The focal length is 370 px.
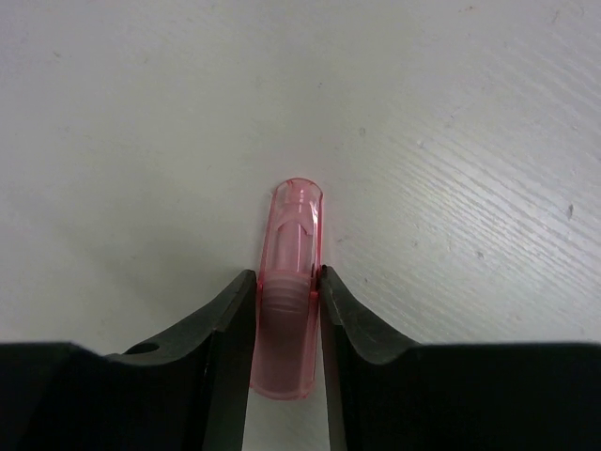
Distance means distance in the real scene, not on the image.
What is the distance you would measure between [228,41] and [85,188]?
86 millimetres

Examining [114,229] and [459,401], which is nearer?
[459,401]

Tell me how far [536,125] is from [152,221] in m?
0.161

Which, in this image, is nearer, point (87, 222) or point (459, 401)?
point (459, 401)

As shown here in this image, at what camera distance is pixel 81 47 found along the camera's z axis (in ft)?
0.519

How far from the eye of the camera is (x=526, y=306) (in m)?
0.145

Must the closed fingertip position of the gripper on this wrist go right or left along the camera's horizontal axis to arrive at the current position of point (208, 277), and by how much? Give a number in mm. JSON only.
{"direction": "left", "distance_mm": 34}

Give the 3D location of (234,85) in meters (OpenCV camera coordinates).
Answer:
(-0.028, -0.060, 0.154)

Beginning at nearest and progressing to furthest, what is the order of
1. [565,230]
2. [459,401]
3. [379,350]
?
[459,401], [379,350], [565,230]

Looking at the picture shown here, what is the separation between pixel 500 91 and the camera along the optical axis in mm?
148

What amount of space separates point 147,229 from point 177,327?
0.257 feet

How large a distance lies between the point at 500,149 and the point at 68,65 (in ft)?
0.606

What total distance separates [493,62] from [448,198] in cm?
5.8

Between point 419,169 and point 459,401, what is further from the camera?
point 419,169

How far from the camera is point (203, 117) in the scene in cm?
15.4

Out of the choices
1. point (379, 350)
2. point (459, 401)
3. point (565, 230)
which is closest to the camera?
point (459, 401)

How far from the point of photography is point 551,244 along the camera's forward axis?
14.5cm

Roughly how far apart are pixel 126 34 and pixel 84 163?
58mm

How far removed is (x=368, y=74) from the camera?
0.496 ft

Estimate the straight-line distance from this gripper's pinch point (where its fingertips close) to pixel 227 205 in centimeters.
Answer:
3.8

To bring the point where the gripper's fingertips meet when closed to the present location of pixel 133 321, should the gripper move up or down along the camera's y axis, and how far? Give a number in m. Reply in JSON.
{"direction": "down", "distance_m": 0.020}

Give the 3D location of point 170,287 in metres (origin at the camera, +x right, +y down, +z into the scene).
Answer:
(-0.055, 0.024, 0.153)

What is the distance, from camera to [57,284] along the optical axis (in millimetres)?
156

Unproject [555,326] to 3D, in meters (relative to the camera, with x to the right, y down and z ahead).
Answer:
(0.100, 0.039, 0.145)

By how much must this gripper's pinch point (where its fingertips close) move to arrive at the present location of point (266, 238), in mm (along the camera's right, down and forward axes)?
(-9, -15, 2)

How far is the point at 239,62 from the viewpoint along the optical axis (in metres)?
0.154

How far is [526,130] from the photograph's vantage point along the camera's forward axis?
14.7 cm
